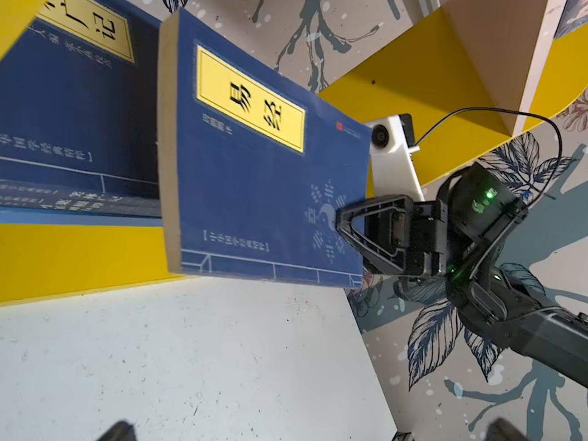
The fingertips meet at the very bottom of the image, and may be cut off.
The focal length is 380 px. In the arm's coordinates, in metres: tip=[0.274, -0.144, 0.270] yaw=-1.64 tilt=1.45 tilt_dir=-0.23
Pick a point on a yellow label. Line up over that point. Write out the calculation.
Yellow label: pixel (227, 89)
Where the gripper would land: below the image
Offset right in the image ~ -0.044 m
Offset up in the image ~ 0.163 m
Image right, in the arm's axes = (cos(yaw), sin(yaw)) = (cos(-1.64), sin(-1.64)) = (-0.069, -0.998)
Image up, in the arm's axes = (-sin(yaw), cos(yaw)) = (0.998, -0.069)
Move = offset right * image right + offset up * image up = -0.044 * (-0.069, -0.998) + 0.163 * (0.998, -0.069) = (0.166, 0.033) m
Target = tip + move = (0.274, -0.144) + (0.166, 0.033) = (0.440, -0.111) m
Length of the move = sqrt(0.166**2 + 0.033**2) = 0.169 m
Lined up to begin with (within 0.02 m)? 0.169 >= 0.02, so no
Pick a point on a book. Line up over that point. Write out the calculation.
Book: pixel (264, 158)
Where the gripper would land: below the image
Offset right in the image ~ -0.003 m
Offset up in the image ~ 0.158 m
Image right, in the arm's axes = (cos(yaw), sin(yaw)) = (cos(-1.64), sin(-1.64)) = (-0.069, -0.998)
Image up, in the arm's axes = (-sin(yaw), cos(yaw)) = (0.998, -0.069)
Move = offset right * image right + offset up * image up = -0.003 * (-0.069, -0.998) + 0.158 * (0.998, -0.069) = (0.158, -0.008) m
Target = tip + move = (0.274, -0.144) + (0.158, -0.008) = (0.432, -0.152) m
Length of the move = sqrt(0.158**2 + (-0.008)**2) = 0.158 m
Lined up to begin with (within 0.02 m)? 0.158 >= 0.02, so no
